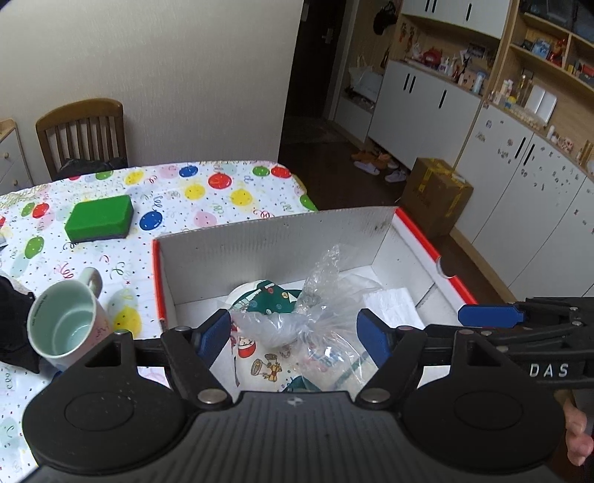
**How do pixel (x=433, y=136) and pixel (x=327, y=110) compare, which is closer to the camera? Reply in plain English.**
The nearer to the camera, of pixel (x=433, y=136) and pixel (x=327, y=110), is pixel (x=433, y=136).

**Please report the distance between the lens and pixel (x=305, y=170). Reply in plain English.**
The depth of pixel (x=305, y=170) is 199.2 centimetres.

**Distance of the red box @ (x=157, y=283) from camera < 10 centimetres? Write 1 for yes and 0 for no.**
0

**Kindly provide the distance between the wooden chair @ (x=82, y=134) and the pale mug @ (x=67, y=326). Reply in plain English.**
The estimated distance from the pale mug @ (x=67, y=326) to the wooden chair @ (x=82, y=134) is 102.9 centimetres.

**What's the depth to the wooden chair @ (x=82, y=134)? Reply in plain English.**
The wooden chair @ (x=82, y=134) has a depth from the camera of 82.2 centimetres.

**How long would a straight line from the green printed tote bag @ (x=271, y=301) to the red box @ (x=157, y=283) be? Reply in plain English.**
As the crow flies, the green printed tote bag @ (x=271, y=301) to the red box @ (x=157, y=283) is 11.7 centimetres.

**Estimate depth: the green sponge @ (x=99, y=219). Reply in plain English.**
Looking through the camera, the green sponge @ (x=99, y=219) is about 32.3 centimetres away.

**am i right that the cardboard carton @ (x=434, y=201) is further from camera than pixel (x=192, y=295)
Write 1 for yes and 0 for no.**
1

